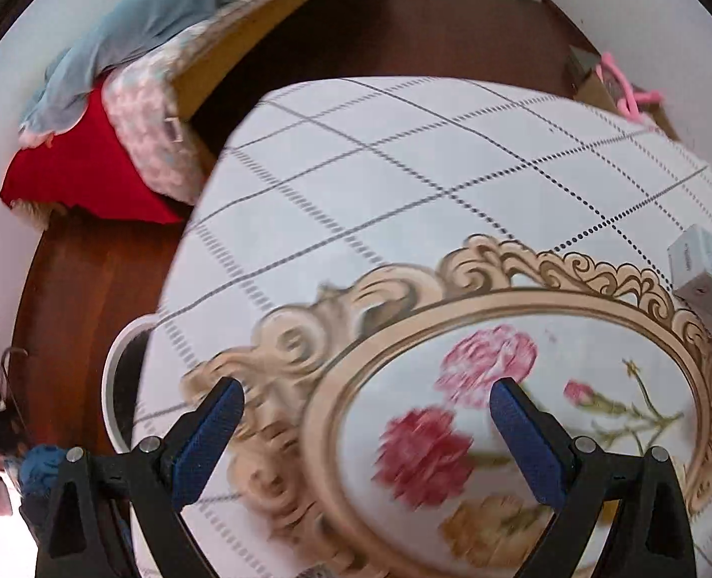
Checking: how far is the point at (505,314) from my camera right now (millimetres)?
about 134 mm
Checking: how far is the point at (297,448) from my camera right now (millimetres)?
about 131 mm
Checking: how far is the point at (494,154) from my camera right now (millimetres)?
about 167 mm
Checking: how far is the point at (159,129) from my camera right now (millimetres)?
about 406 mm
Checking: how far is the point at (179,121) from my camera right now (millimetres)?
about 411 mm
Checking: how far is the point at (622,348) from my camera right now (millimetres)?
about 114 mm
